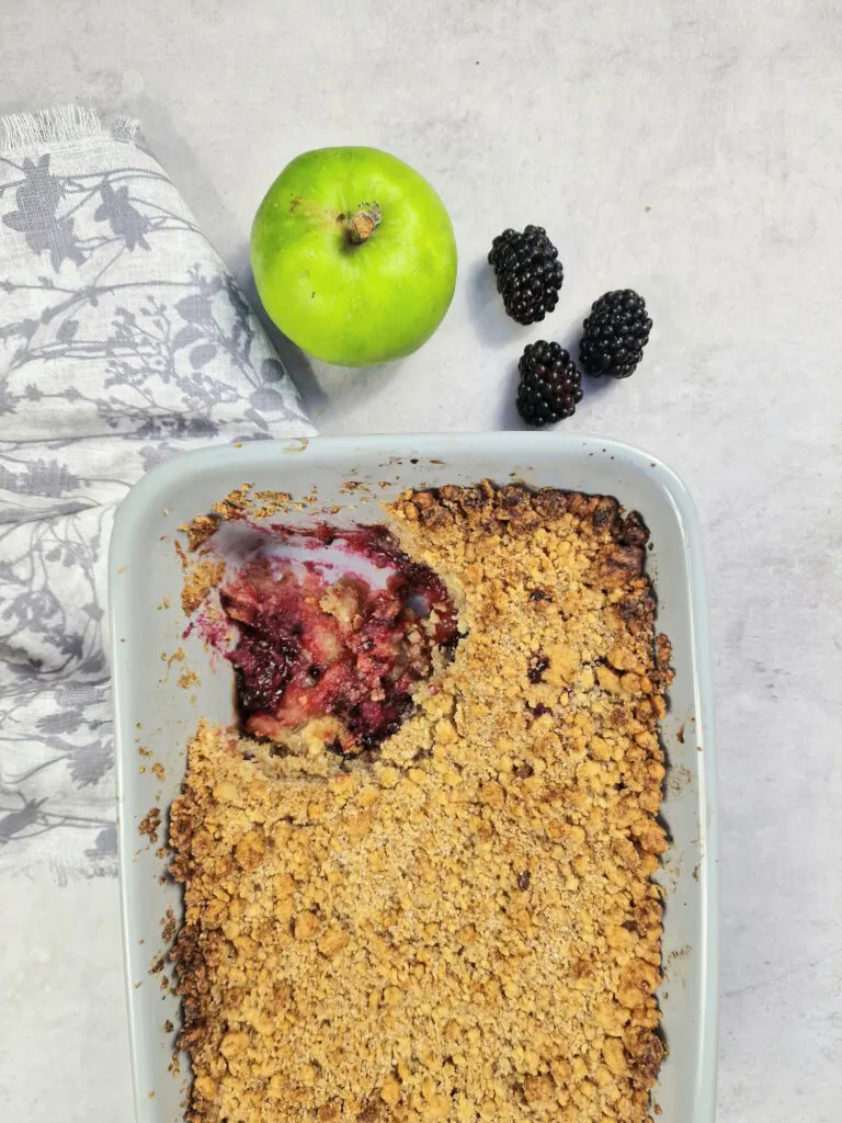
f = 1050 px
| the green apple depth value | 333 millimeters. |
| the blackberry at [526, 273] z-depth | 368 millimeters. |
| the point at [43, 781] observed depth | 380 millimeters. |
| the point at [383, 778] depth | 343 millimeters. |
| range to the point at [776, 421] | 392 millimeters. |
